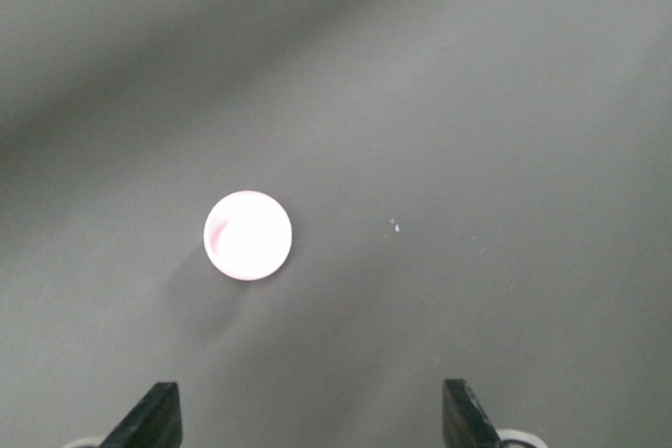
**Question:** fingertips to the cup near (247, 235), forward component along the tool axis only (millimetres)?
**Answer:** 267 millimetres.

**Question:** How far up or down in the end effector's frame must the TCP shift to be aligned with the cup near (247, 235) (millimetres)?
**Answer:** Up: 44 millimetres.

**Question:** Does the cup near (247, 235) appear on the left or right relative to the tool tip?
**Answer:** Left.

